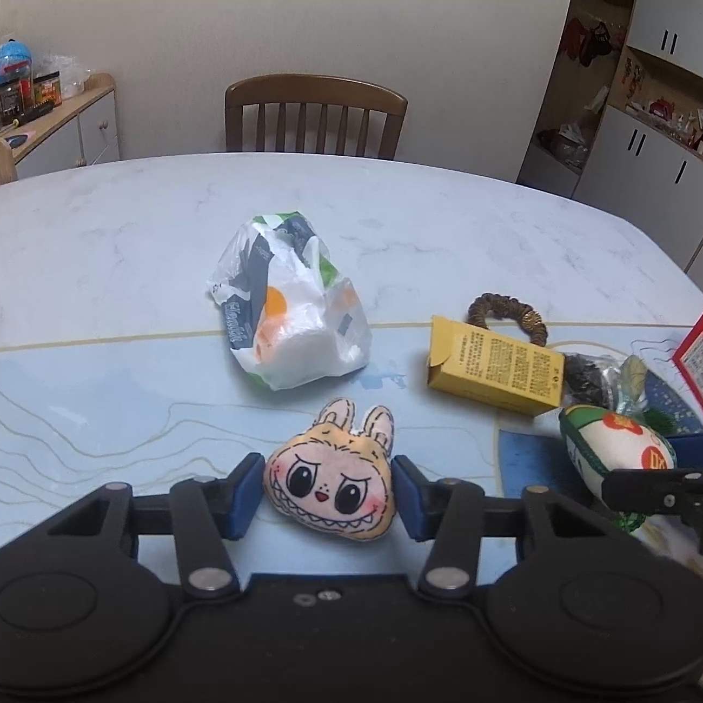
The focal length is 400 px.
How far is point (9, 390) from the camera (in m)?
0.178
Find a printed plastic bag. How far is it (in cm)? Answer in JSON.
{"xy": [285, 325], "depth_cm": 17.6}
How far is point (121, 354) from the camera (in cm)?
20.8
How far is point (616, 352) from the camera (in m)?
0.272
